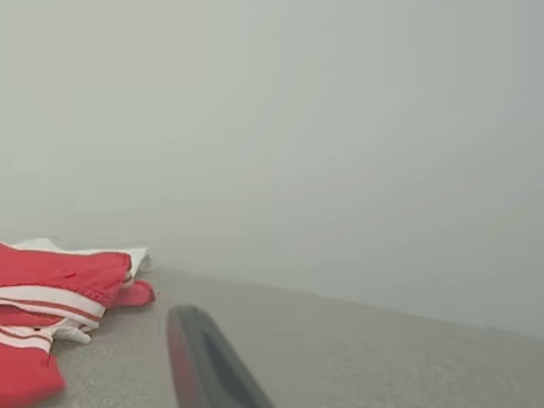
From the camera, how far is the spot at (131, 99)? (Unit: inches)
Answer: Looks like 28.6 inches.
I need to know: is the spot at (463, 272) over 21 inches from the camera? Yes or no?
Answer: Yes
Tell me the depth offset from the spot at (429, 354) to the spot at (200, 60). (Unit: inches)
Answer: Something like 9.1 inches.
